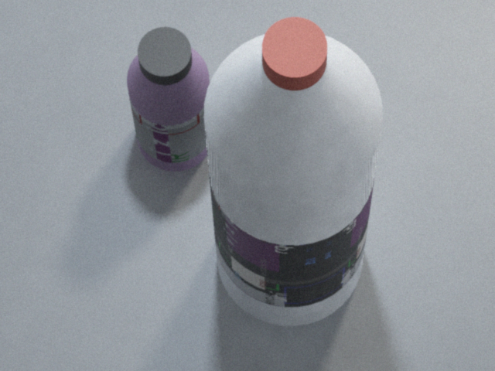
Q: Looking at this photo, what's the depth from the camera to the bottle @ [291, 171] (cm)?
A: 94.4
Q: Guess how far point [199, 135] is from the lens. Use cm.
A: 117.0
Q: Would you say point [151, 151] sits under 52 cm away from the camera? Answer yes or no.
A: No.
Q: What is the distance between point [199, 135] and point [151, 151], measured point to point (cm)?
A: 3.5
